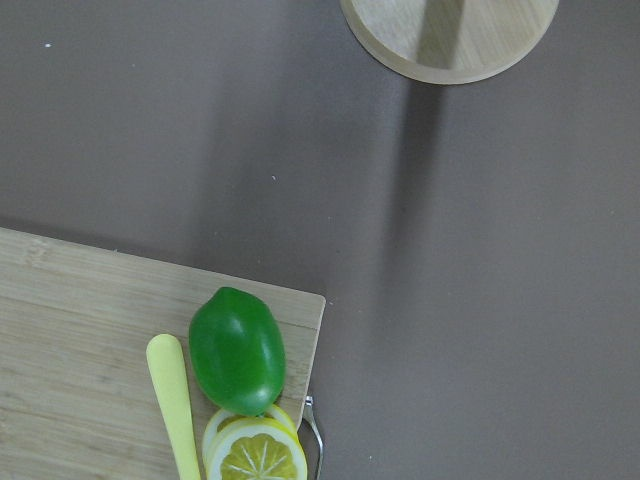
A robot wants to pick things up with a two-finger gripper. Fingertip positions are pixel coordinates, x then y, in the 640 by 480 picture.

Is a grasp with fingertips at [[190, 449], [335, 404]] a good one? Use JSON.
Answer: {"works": false, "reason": "slips"}

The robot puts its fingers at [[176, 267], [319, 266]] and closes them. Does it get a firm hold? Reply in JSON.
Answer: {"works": false, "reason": "misses"}

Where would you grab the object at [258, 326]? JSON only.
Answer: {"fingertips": [[185, 363], [300, 331]]}

